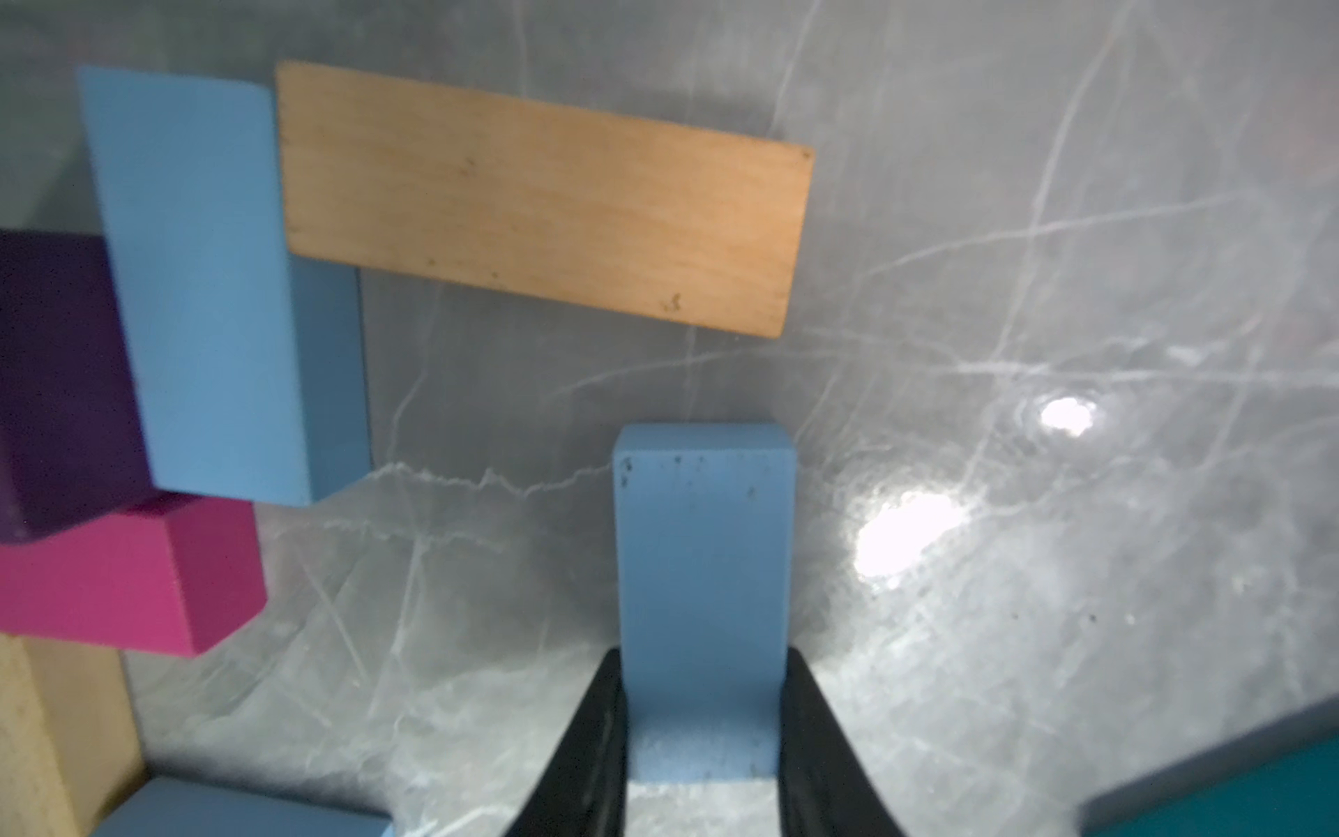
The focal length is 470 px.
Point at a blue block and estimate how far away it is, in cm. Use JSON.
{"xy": [704, 480], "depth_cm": 7.3}
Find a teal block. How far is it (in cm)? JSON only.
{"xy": [174, 809], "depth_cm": 10.9}
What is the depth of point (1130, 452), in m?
0.084
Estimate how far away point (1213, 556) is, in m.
0.087
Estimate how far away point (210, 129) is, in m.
0.067
